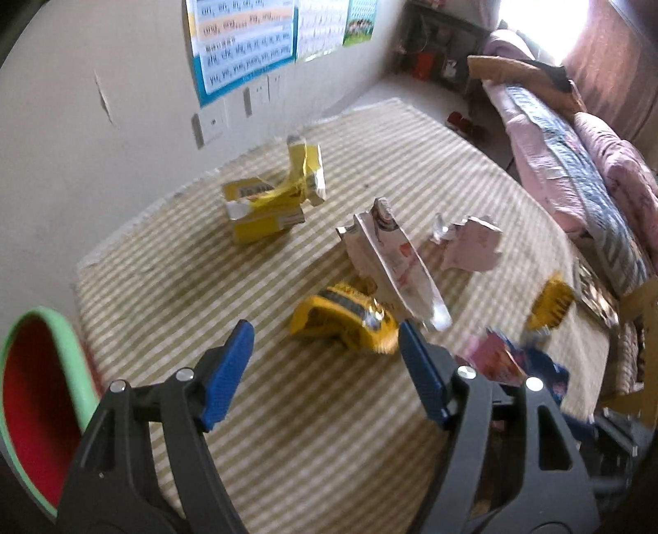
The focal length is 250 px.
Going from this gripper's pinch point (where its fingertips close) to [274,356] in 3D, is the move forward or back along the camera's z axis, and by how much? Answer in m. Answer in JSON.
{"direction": "forward", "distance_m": 0.030}

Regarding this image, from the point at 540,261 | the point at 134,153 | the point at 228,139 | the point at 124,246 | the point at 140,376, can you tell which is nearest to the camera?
the point at 140,376

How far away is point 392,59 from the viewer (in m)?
1.570

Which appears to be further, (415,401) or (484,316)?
(484,316)

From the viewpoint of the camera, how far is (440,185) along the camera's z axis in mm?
266

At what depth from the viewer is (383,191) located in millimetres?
249

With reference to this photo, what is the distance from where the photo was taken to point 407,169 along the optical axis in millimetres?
272

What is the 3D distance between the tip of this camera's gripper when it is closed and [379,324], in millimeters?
31

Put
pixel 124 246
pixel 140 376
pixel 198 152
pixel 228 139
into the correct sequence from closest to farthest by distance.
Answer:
pixel 140 376 < pixel 124 246 < pixel 198 152 < pixel 228 139

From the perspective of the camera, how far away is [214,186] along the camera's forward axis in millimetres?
231

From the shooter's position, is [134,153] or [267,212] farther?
[134,153]

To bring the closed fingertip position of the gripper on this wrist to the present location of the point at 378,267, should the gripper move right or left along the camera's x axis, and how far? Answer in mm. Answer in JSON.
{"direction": "right", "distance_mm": 35}

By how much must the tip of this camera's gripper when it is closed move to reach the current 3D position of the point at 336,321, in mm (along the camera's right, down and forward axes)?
(6, 3, 19)

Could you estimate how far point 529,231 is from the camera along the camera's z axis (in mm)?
250

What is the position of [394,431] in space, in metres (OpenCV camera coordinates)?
(0.046, 0.119, 0.141)

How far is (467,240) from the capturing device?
0.631 feet

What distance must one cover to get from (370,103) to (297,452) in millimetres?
1601

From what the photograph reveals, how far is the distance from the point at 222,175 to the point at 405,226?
193 mm

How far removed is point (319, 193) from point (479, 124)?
176.5cm

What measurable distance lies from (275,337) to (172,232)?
0.137 metres

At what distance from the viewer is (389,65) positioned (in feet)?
5.172

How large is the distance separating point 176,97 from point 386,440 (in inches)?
23.28

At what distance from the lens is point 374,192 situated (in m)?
0.246

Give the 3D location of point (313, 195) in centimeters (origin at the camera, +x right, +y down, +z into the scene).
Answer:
(-1.1, -5.0, 19.5)

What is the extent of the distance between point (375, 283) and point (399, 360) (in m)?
0.060

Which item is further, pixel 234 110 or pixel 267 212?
pixel 234 110

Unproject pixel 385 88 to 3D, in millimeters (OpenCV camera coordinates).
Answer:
(412, -1213, 1465)
